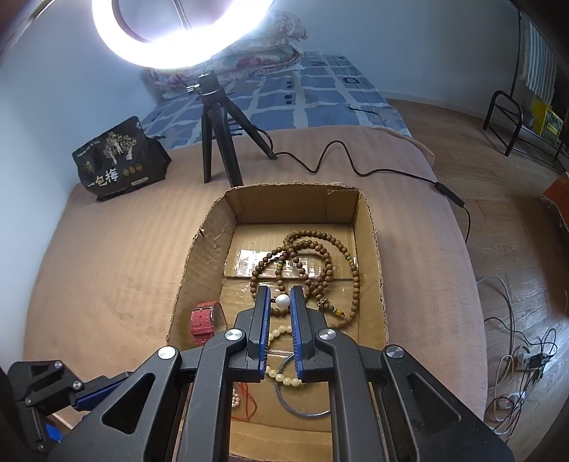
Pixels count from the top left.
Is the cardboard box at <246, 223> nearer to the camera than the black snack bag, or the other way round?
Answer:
the cardboard box
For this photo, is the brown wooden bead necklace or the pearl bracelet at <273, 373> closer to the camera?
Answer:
the pearl bracelet
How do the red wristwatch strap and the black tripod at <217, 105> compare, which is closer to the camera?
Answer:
the red wristwatch strap
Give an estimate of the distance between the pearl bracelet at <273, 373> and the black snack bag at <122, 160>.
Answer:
46.0 centimeters
